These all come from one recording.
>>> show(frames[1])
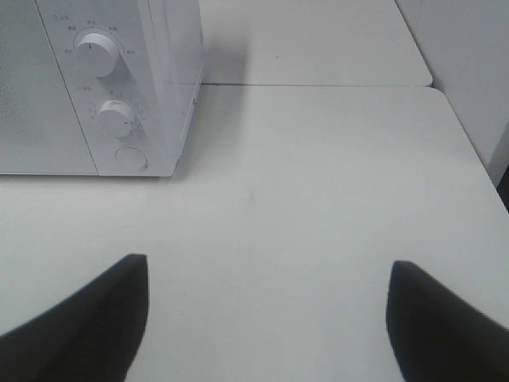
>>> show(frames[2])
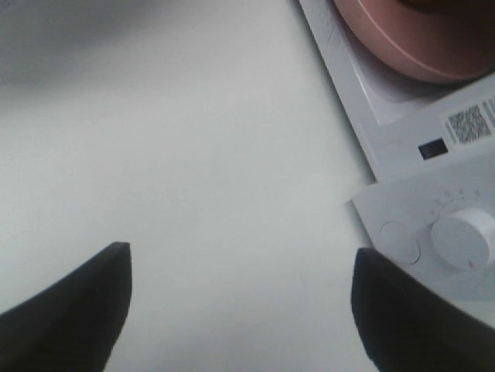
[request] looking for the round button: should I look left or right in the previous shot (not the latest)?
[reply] left
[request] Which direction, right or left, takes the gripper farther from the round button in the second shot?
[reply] left
